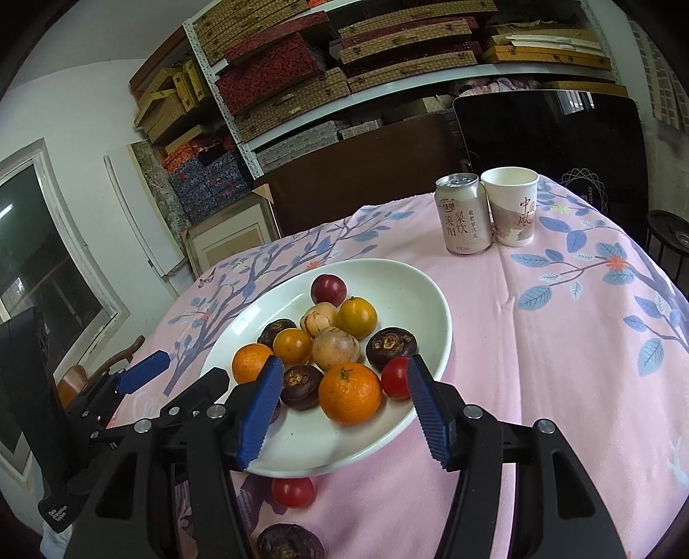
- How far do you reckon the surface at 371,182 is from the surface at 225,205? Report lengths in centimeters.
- about 74.5 cm
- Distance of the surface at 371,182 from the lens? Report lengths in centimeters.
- about 101.6 cm
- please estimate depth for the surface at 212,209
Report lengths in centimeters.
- about 133.7 cm
